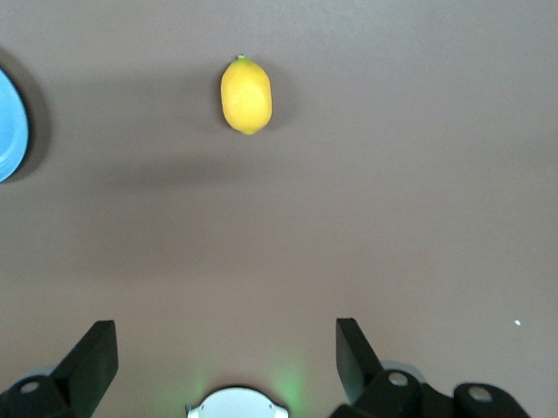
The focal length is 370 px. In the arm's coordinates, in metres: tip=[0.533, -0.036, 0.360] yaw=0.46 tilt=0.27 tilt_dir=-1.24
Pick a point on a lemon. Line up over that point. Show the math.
Lemon: pixel (246, 86)
Where the gripper would land: (249, 133)
Error right in the picture ≈ -0.001 m
Error up in the picture ≈ 0.068 m
Picture right, in the arm's axes = (cos(yaw), sin(yaw)) = (cos(0.46), sin(0.46)) = (0.896, 0.444)
Picture up, in the arm's axes = (-sin(yaw), cos(yaw)) = (-0.444, 0.896)
Move = error right × picture right + error up × picture up = -0.001 × (0.896, 0.444) + 0.068 × (-0.444, 0.896) = (-0.031, 0.060) m
New position = tip + move = (0.533, -0.036) + (-0.031, 0.060) = (0.502, 0.024) m
Distance to move = √((-0.031)² + 0.060²) = 0.068 m
Lined up to begin with (within 0.02 m)? 0.068 ≥ 0.02, so no
